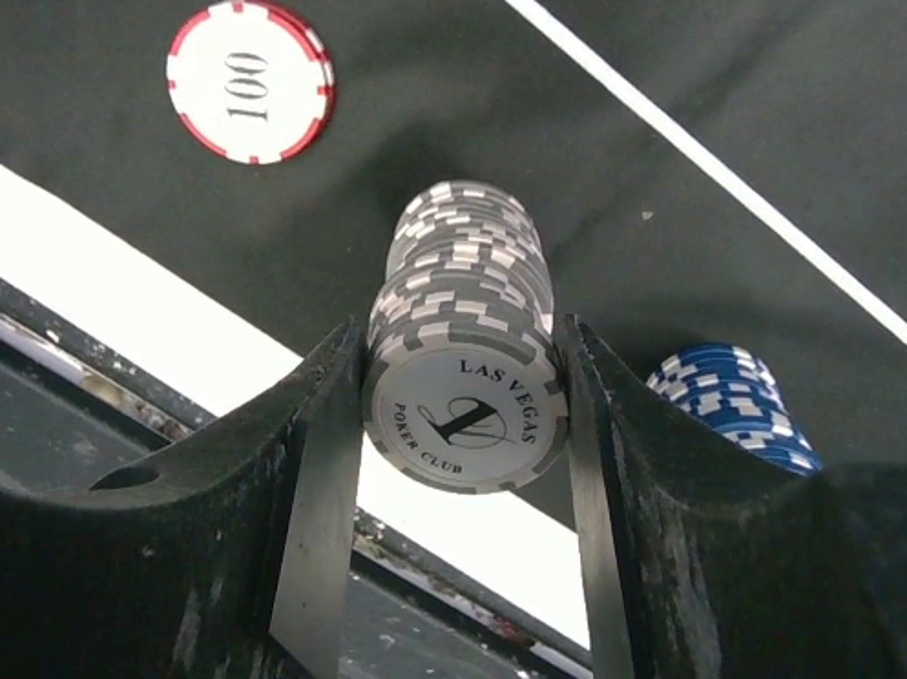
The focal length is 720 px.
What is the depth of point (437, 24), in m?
0.176
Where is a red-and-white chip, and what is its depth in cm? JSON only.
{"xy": [250, 75], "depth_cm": 17.6}
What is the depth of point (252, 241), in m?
0.204
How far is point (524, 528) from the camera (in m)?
0.248
